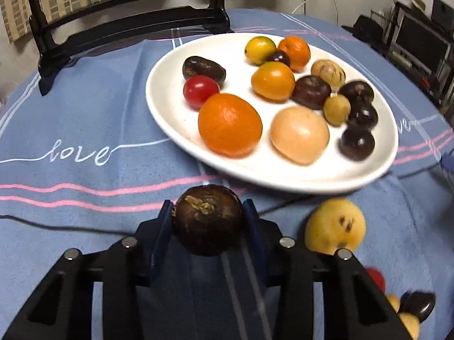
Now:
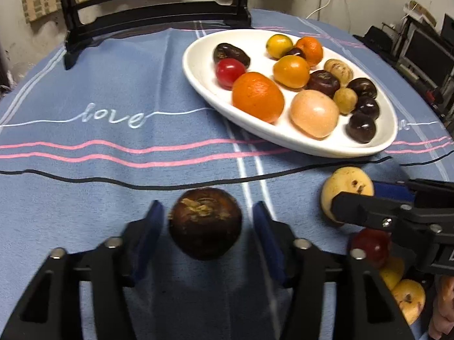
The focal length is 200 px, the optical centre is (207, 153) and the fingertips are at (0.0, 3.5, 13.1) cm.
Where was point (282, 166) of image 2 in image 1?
[261, 204]
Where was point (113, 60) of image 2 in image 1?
[83, 84]
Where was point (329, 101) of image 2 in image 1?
[316, 118]
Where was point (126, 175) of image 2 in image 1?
[94, 223]
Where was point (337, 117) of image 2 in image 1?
[327, 135]
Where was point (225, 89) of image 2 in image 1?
[195, 111]
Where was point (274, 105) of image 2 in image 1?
[248, 132]
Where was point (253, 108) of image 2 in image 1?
[221, 141]
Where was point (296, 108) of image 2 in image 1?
[277, 131]
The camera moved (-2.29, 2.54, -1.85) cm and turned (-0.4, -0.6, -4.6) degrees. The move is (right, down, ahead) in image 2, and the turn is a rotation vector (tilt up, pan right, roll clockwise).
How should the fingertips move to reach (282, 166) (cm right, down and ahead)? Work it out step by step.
In image 1: (261, 204)
Lens distortion: small
With the camera's turn undone = (261, 204) rotated by (0.4, 0.6, 4.6) degrees = (259, 207)
Disparity in y = 207 - 166 = 41 px
Pixels from centre = 207 - 153 = 54 px
Depth = (focal length * move down - pixels from centre * move ahead) / disparity = (200 * 2.54 - 54 * (-1.85)) / 41 = (508 - (-99.9)) / 41 = 607.9 / 41 = 14.8 cm
Right of the camera ~ 5.9 cm
Down from the camera ~ 1.0 cm
Offset = (right, down, depth) - fingertips = (5.9, 1.0, 14.8) - (0.0, 3.5, 13.1) = (5.9, -2.5, 1.7) cm
Would the fingertips close on that exact spot? no
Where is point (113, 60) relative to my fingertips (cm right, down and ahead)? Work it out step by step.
In image 1: (83, 84)
Lens distortion: too large to triangulate
Depth by eye ~ 25.7 cm
Right of the camera ~ -14.4 cm
Down from the camera ~ -14.2 cm
Offset = (right, down, depth) - fingertips = (-14.4, -14.2, 25.7) - (0.0, 3.5, 13.1) = (-14.4, -17.7, 12.6) cm
Would the fingertips close on that exact spot? no
